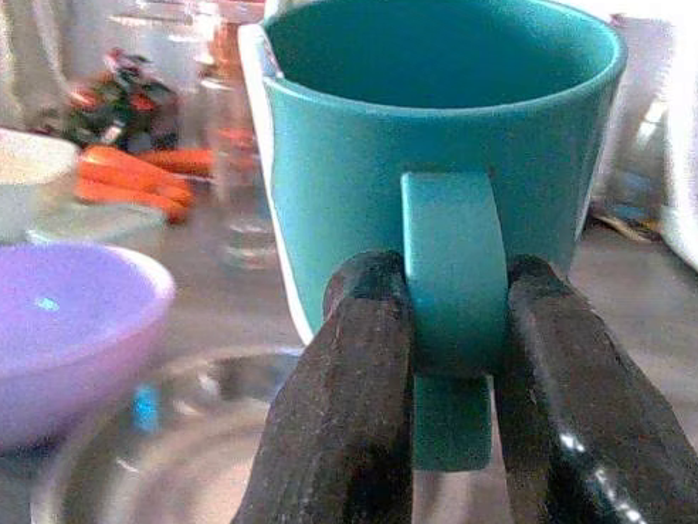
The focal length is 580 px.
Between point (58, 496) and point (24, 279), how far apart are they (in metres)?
0.16

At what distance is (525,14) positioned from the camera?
14.7cm

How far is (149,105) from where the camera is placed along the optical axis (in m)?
0.74

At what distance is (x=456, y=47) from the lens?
16.0cm

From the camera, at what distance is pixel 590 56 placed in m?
0.13

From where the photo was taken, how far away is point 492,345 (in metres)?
0.08

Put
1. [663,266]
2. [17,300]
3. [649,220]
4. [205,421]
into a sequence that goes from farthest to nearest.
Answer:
[649,220] > [663,266] > [17,300] > [205,421]

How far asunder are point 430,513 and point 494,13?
171mm

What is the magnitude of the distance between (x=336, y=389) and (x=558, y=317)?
0.03 meters

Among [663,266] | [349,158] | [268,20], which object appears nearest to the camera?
[349,158]

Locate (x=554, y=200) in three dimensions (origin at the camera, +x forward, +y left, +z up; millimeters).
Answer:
(110, -40, 12)

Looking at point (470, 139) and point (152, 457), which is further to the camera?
point (152, 457)

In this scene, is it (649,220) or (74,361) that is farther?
(649,220)

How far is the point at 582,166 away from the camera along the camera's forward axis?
0.11 m

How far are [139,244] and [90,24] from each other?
0.64 meters

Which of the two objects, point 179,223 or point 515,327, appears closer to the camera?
point 515,327

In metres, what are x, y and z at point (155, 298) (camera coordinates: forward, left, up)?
(0.301, 0.099, -0.019)

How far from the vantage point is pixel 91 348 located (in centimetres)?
24.7

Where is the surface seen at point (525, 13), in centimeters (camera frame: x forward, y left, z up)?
(14.6, -4.6, 6.5)

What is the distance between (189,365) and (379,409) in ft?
0.81

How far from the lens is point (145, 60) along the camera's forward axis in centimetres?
76.2

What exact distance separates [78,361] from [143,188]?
0.39 meters

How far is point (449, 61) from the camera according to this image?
16.3cm
